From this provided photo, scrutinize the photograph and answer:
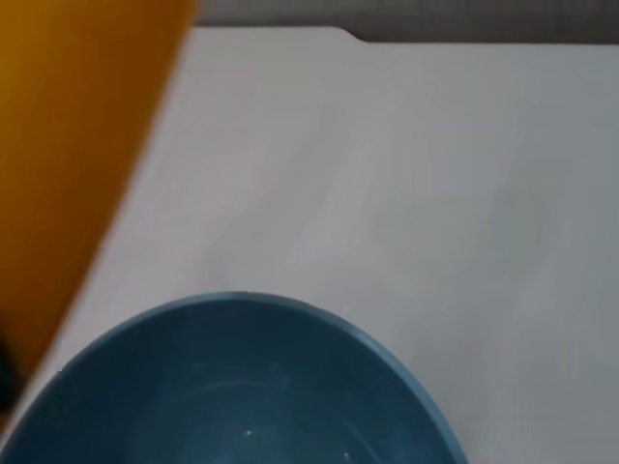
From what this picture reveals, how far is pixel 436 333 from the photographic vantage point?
1.053ft

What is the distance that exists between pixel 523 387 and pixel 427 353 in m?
0.051

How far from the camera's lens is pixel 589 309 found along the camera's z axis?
0.302m

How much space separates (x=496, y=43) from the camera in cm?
51.0

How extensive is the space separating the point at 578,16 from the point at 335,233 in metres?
0.259

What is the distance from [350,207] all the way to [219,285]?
106 millimetres

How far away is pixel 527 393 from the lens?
0.930ft

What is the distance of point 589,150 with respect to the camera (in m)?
0.371

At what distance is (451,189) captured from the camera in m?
0.389

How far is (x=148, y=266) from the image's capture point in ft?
1.448

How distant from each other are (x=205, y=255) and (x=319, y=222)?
8.8cm

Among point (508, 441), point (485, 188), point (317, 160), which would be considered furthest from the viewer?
point (317, 160)

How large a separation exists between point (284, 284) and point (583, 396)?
0.186m

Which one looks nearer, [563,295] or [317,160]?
[563,295]

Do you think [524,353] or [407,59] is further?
[407,59]

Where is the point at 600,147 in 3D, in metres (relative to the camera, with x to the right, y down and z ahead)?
(0.178, -0.054, 0.370)

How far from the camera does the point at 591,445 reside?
0.259 meters

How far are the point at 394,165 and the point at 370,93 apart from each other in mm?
99

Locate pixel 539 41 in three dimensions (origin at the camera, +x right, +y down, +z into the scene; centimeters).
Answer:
(18.5, -16.0, 49.0)

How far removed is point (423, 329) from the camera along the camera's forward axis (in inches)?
12.83

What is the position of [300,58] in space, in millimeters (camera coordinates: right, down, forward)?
(-15, -171, 573)

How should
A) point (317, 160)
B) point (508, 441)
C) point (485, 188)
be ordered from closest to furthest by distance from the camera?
point (508, 441)
point (485, 188)
point (317, 160)

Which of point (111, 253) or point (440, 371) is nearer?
point (440, 371)
